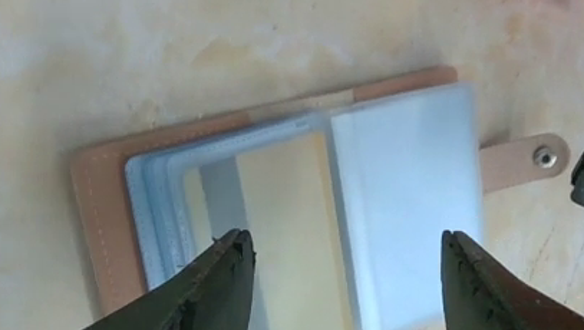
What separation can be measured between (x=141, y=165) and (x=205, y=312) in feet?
0.30

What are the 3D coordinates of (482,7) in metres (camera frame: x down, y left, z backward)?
(-0.070, -0.086, -0.270)

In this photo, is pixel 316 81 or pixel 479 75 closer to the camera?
pixel 316 81

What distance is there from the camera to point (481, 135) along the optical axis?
27.9 centimetres

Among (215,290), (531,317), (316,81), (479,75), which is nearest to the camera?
(531,317)

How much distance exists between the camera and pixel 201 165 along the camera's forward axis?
18.5 cm

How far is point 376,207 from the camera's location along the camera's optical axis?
232 millimetres

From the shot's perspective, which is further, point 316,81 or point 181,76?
point 316,81

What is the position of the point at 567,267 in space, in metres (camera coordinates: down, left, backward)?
(0.058, -0.154, -0.335)

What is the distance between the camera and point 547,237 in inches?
12.53

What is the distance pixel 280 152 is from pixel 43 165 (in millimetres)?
70

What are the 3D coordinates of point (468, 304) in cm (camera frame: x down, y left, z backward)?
(2.5, -3.2, -11.0)

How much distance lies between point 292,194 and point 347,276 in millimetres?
42

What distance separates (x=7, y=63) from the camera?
165 mm

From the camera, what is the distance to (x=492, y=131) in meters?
0.28

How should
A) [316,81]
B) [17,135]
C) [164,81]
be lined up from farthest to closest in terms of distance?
[316,81] > [164,81] > [17,135]

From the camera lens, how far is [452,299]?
125 millimetres

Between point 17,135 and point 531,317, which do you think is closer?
point 531,317

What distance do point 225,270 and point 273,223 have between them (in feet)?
0.28

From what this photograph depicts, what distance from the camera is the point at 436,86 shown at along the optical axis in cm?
24.1

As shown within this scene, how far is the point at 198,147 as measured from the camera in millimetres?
187

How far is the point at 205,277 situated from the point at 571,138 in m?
0.27

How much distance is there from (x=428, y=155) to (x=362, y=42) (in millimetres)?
50
